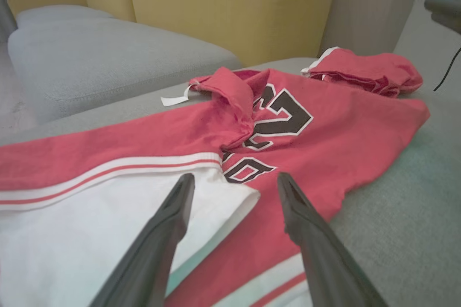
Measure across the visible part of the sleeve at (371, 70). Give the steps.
Actual span ≈ 17.4 cm
Edge pixels: (319, 58), (422, 83)
Span in the image = √((422 − 319)² + (83 − 58)²) = 106 px
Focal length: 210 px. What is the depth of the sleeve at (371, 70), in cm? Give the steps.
Depth = focal length × actual span / span in the image = 210 × 17.4 / 106 = 34.5 cm
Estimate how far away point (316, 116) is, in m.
0.213
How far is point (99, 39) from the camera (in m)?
0.623
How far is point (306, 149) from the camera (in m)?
0.202
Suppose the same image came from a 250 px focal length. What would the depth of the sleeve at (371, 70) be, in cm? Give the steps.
Depth = focal length × actual span / span in the image = 250 × 17.4 / 106 = 41.0 cm
